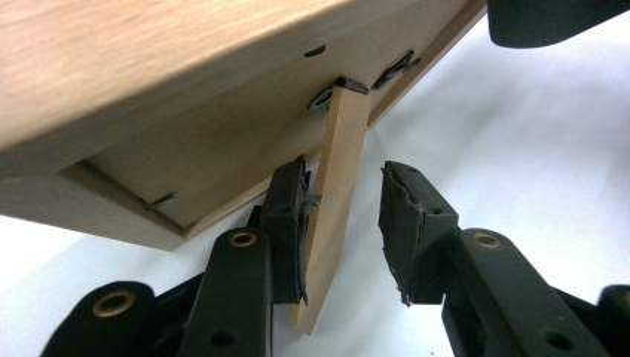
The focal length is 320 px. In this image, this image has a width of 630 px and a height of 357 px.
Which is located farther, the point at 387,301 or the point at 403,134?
the point at 403,134

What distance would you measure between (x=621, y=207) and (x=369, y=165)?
0.423 ft

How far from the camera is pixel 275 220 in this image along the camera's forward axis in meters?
0.07

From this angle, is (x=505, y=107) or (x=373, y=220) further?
(x=505, y=107)

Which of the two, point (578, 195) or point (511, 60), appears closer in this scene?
point (578, 195)

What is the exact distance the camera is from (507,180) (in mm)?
166

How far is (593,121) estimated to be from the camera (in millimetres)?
189

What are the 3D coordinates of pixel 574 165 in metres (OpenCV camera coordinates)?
(0.140, -0.007, 0.173)

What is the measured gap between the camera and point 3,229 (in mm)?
141

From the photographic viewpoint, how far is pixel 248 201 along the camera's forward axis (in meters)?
0.15

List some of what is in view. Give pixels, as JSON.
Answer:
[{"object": "hinged stand", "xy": [336, 201]}]

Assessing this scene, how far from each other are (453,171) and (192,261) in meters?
0.13

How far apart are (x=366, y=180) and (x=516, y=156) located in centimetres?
8.5

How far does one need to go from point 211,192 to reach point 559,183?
17.3 cm

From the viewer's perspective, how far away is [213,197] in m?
0.13

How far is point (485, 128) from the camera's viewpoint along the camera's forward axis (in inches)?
7.17

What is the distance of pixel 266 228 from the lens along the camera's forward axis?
0.07 metres

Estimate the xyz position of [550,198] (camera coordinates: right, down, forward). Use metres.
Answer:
(0.119, 0.010, 0.162)
